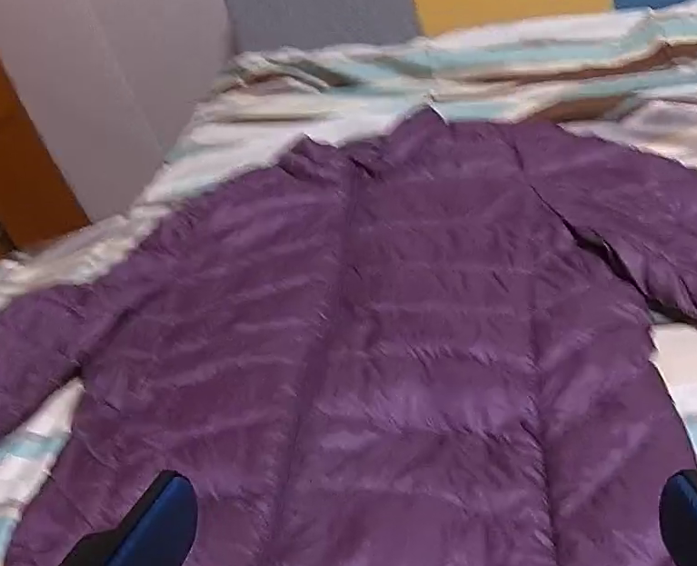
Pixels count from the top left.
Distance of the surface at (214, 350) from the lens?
42 centimeters
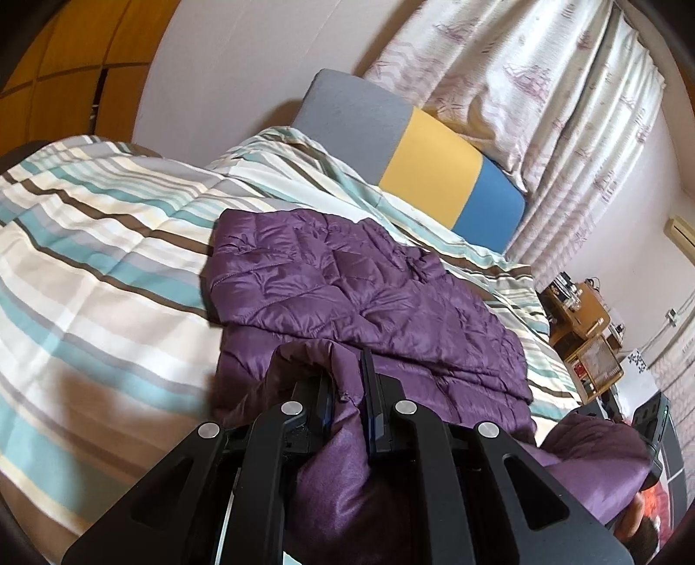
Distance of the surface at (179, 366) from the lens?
17 centimeters
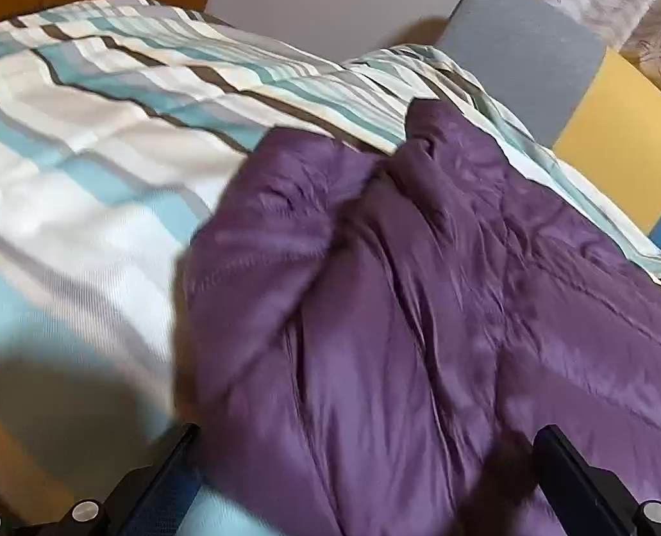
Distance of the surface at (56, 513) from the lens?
7 centimeters
